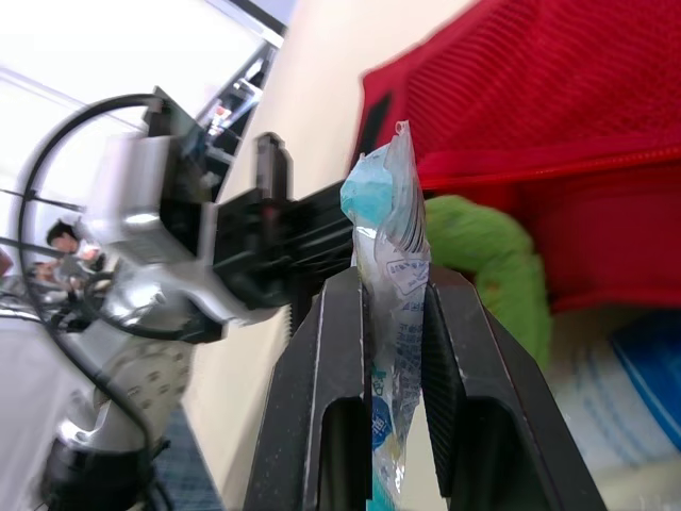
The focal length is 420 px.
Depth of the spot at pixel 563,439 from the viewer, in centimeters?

Maybe 6 cm.

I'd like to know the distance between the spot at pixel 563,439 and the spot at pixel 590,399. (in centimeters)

Somewhere around 9 cm.

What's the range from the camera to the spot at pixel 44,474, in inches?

I'd estimate 9 in.

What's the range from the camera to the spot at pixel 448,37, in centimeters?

21 cm or so.

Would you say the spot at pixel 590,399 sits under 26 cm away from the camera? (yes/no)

Yes.

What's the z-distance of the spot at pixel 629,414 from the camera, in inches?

Its depth is about 5 in.

